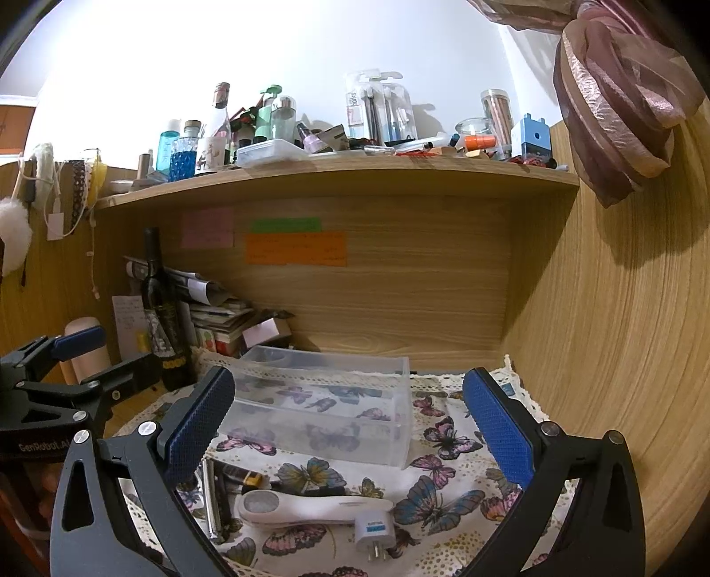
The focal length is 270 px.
| the spot at pixel [190, 285] distance to camera | 16.8 in. |
| the spot at pixel [259, 180] distance from lens | 11.5 in. |
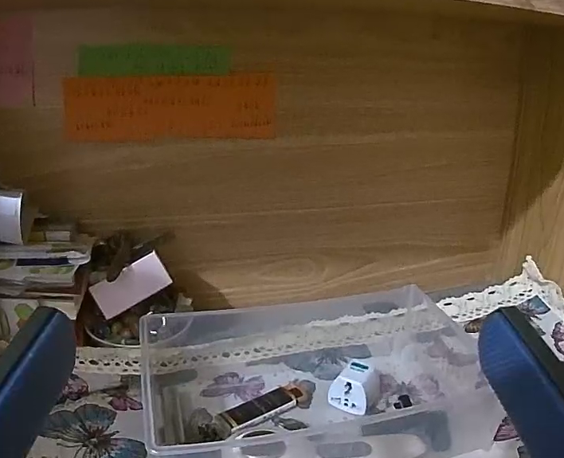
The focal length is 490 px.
| the spot at pixel [383, 448] distance to camera | 12.2 in. |
| the spot at pixel [81, 391] distance from lens | 15.0 in. |
